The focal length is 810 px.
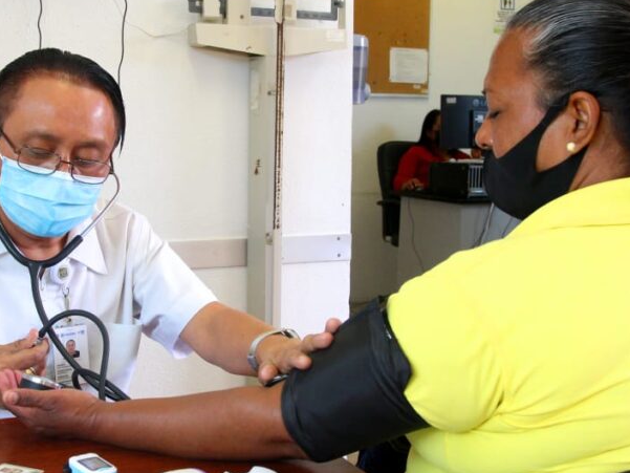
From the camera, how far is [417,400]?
81cm

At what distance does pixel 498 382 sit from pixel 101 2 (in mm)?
1911

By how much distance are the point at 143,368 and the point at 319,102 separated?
3.26ft

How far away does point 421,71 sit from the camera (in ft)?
18.8

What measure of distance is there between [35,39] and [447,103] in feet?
9.17

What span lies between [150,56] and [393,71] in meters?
3.45

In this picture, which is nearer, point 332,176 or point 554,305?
point 554,305

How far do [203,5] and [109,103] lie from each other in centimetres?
108

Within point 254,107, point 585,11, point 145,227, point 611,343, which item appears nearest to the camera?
point 611,343

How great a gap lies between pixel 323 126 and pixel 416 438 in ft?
5.90

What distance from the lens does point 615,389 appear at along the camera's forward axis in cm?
77

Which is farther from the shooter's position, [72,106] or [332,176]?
[332,176]

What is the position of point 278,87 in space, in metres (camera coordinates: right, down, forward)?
(-0.11, -0.43, 2.39)

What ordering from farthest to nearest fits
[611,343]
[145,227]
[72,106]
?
1. [145,227]
2. [72,106]
3. [611,343]

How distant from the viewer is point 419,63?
572 centimetres

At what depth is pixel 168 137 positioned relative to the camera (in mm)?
2444

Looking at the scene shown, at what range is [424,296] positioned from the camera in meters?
0.82

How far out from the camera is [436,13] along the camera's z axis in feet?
18.8

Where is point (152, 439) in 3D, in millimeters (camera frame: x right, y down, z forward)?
(-198, 248, 975)

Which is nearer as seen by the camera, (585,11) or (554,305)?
(554,305)

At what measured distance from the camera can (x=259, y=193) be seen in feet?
8.22

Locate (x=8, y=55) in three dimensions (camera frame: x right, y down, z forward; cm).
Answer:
(-85, -50, 224)

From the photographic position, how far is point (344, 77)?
8.63ft
